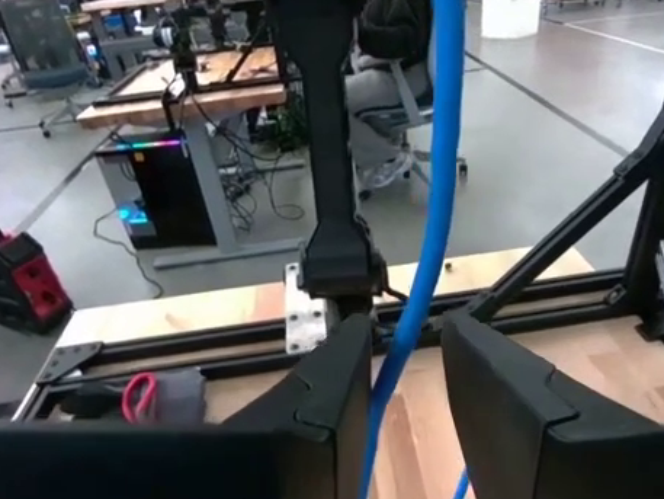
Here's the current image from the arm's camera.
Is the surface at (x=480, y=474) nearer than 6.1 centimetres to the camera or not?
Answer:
no
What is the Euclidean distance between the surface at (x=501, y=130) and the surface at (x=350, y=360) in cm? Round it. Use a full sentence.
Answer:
The 3D distance between the surface at (x=501, y=130) and the surface at (x=350, y=360) comes to 346 centimetres.
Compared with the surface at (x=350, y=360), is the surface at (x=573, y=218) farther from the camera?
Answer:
yes
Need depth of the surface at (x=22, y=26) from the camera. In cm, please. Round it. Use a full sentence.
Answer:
The depth of the surface at (x=22, y=26) is 466 centimetres.
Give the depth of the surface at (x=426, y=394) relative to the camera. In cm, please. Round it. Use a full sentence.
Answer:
The surface at (x=426, y=394) appears at a camera distance of 51 centimetres.
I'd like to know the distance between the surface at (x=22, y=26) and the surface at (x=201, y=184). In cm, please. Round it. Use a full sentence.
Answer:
The distance from the surface at (x=22, y=26) to the surface at (x=201, y=184) is 393 centimetres.
